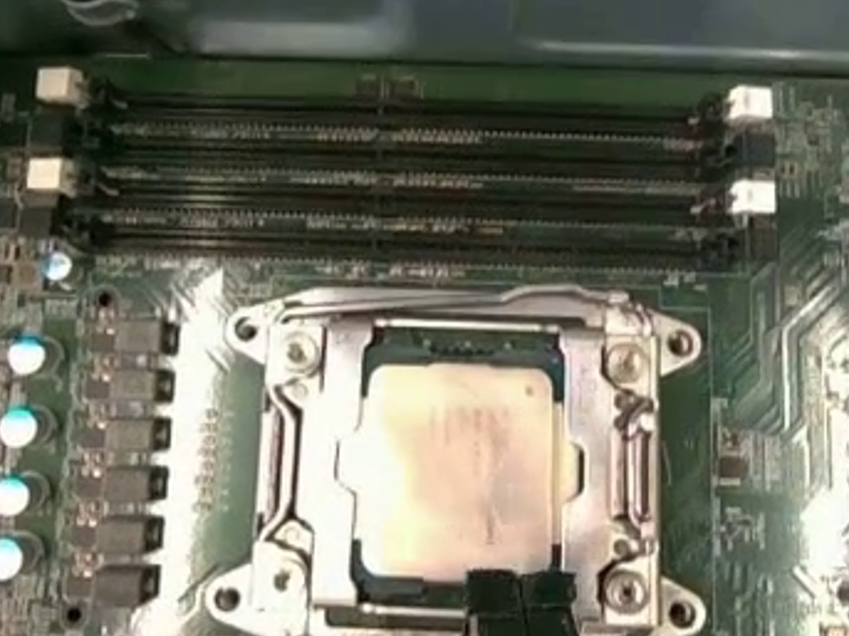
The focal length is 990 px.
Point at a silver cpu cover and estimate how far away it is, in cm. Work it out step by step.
Position in the image: (454, 431)
Edge pixels: (261, 471), (657, 471)
Size in pixels = 657 - 261 = 396 px
True size: about 8.2 cm
Distance from the camera = focal length * true size / size in pixels = 990 * 8.2 / 396 = 20.5 cm
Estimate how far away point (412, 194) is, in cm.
21.8
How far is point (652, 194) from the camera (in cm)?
21.7
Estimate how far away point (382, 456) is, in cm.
20.1
